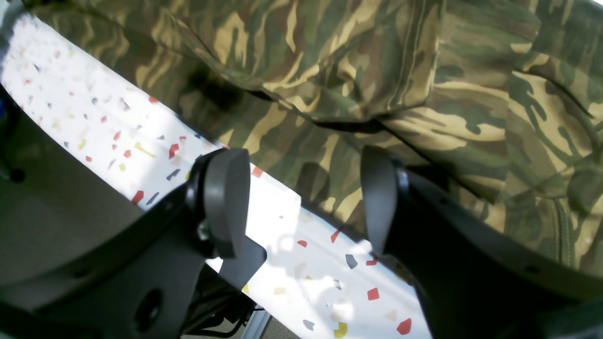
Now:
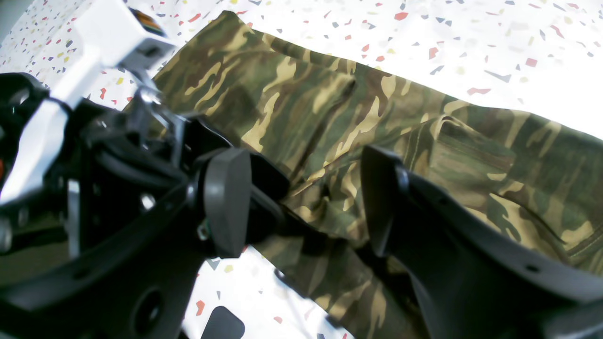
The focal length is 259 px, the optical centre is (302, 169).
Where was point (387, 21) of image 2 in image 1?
out of view
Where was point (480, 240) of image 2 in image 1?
on the gripper
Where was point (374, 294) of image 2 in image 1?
hidden
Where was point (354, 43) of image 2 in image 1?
out of view
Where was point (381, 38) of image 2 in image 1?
out of view
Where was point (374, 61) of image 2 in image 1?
out of view
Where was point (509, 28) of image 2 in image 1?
out of view
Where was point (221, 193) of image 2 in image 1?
on the gripper
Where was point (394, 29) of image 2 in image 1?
out of view
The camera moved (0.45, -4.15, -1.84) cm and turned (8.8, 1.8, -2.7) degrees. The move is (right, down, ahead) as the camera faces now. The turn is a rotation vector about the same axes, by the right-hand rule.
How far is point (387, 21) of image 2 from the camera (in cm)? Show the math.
Match in image 1: out of view, so can't triangulate
Depth ≈ 31.7 cm
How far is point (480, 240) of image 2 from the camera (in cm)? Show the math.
Match in image 1: it moves with the camera, so can't triangulate
Depth ≈ 5.8 cm
